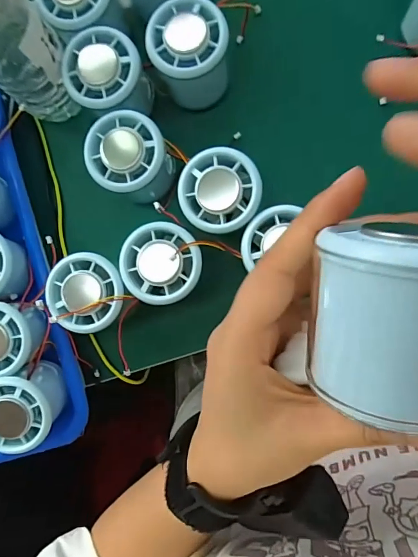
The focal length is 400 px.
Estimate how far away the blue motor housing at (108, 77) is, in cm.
30.6
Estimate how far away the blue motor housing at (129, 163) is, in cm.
30.9
